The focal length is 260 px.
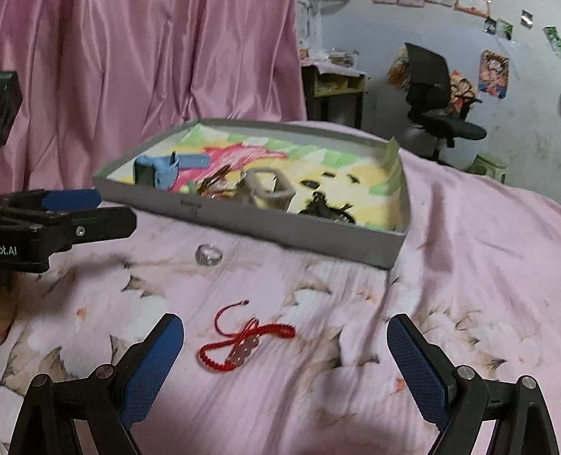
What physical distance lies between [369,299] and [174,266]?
0.460 feet

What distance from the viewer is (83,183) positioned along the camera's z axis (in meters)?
0.425

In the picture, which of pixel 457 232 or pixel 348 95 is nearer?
pixel 457 232

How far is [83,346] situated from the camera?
103mm

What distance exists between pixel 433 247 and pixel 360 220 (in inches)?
3.04

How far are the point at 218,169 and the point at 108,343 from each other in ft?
0.849

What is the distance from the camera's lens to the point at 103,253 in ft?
0.549

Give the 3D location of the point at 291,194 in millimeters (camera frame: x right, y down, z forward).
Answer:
(9, -28, 223)

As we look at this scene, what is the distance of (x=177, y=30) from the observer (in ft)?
2.154

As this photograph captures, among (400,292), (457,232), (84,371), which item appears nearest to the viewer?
(84,371)

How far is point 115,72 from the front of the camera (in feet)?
1.301

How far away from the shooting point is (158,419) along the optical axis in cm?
9.0

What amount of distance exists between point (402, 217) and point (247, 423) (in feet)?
0.662

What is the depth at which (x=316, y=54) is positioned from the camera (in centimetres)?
135.5

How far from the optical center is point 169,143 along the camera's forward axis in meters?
0.386

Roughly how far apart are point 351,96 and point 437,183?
1.864 metres

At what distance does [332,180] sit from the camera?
31.1 centimetres

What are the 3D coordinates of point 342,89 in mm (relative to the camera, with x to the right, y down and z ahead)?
(361, -820, 1363)

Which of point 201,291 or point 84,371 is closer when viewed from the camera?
point 84,371

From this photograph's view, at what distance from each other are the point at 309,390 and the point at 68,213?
0.514 ft

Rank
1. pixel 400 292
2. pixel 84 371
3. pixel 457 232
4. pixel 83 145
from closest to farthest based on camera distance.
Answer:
pixel 84 371 < pixel 400 292 < pixel 457 232 < pixel 83 145

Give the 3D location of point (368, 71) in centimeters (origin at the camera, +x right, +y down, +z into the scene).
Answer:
(68.2, -124.2, 171.1)

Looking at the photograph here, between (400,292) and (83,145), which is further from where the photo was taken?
(83,145)
